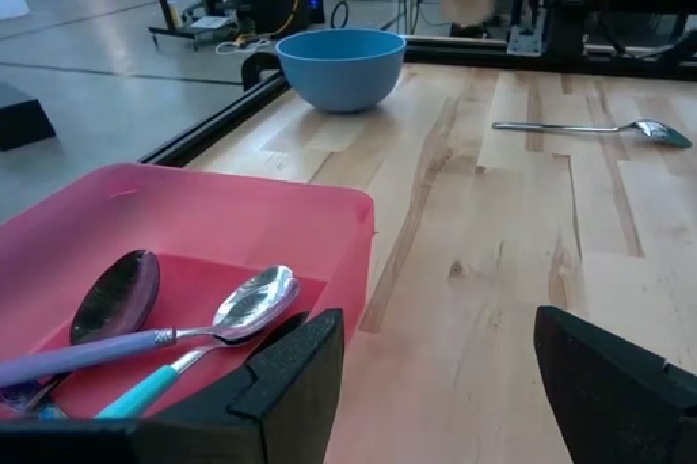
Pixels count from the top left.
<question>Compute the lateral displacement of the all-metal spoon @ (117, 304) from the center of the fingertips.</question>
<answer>170 mm left</answer>
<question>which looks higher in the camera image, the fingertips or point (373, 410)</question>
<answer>the fingertips</answer>
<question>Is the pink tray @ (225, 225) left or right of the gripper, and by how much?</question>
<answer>124 mm left</answer>
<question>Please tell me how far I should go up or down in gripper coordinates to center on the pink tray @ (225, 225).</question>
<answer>28 mm down</answer>
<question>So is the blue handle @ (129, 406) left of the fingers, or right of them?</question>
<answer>left</answer>
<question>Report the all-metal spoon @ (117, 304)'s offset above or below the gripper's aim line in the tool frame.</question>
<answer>58 mm down</answer>
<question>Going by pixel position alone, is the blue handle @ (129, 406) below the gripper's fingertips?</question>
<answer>yes</answer>
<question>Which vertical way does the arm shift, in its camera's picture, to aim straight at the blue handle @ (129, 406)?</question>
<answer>down</answer>
